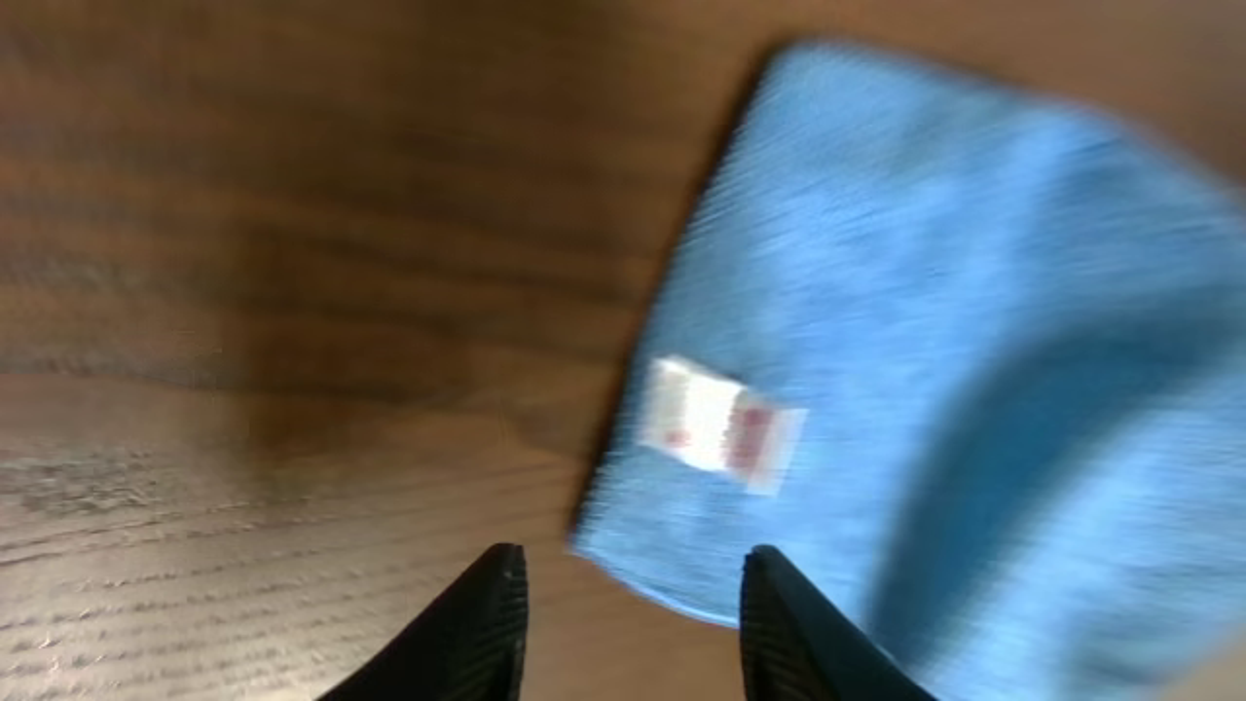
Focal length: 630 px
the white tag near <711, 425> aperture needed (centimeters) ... 2
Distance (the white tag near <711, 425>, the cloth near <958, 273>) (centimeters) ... 8
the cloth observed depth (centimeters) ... 17
